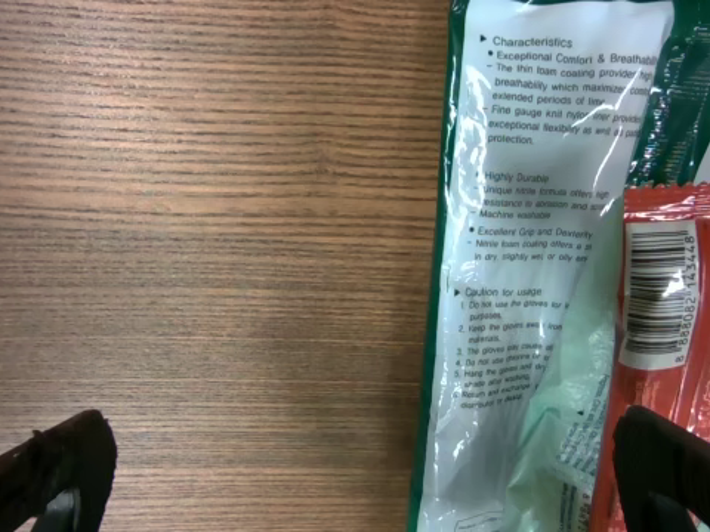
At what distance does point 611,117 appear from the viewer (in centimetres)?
12.5

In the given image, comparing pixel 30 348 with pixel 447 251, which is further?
pixel 30 348

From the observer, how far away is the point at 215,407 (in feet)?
0.528

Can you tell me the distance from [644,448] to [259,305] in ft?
0.358

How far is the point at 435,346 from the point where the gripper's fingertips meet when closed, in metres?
0.052

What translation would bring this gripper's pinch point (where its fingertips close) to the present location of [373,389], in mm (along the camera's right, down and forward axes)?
(5, 7, 65)

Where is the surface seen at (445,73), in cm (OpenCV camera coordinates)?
(2.6, -5.5, 13.6)

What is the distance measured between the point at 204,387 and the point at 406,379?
67 millimetres

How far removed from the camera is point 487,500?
0.499 ft

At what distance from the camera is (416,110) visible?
138 millimetres

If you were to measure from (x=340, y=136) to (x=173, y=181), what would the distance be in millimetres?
51

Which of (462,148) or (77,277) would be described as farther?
(77,277)

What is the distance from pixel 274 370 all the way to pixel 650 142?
130 mm

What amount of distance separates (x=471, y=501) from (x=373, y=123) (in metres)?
0.122

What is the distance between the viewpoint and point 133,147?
0.458 feet

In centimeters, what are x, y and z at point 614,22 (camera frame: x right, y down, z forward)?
(6.6, -6.2, 12.0)

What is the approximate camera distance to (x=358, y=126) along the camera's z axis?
0.139m

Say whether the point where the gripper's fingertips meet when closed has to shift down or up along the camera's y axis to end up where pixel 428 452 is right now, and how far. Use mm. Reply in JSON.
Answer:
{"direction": "down", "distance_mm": 24}

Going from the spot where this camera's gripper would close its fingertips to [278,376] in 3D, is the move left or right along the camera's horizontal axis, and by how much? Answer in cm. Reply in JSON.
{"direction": "left", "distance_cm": 2.6}

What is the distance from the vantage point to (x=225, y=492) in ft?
0.558

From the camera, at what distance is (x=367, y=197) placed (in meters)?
0.144

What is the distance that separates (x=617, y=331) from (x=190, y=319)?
0.121 metres

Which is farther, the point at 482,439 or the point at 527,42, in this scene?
the point at 482,439

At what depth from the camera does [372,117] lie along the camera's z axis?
5.44 inches

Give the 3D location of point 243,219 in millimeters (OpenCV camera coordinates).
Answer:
(-33, -14, 145)
